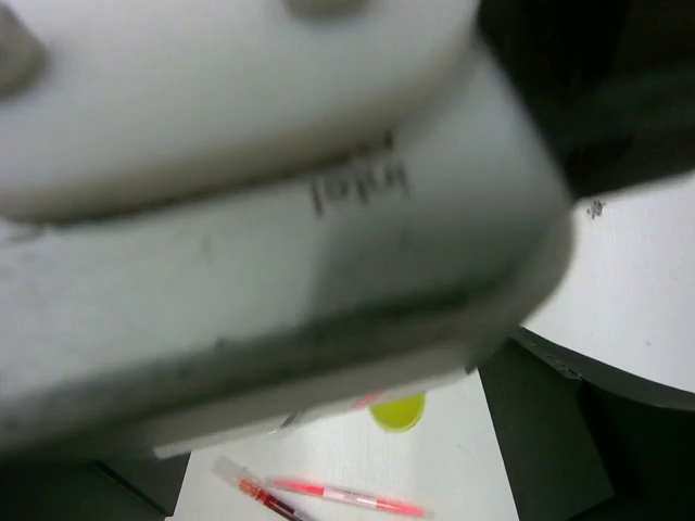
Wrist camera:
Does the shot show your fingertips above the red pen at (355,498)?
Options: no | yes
yes

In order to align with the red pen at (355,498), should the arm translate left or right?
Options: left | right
right

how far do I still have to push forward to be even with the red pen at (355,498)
0.5 cm.

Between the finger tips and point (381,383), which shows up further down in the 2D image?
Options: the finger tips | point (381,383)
point (381,383)

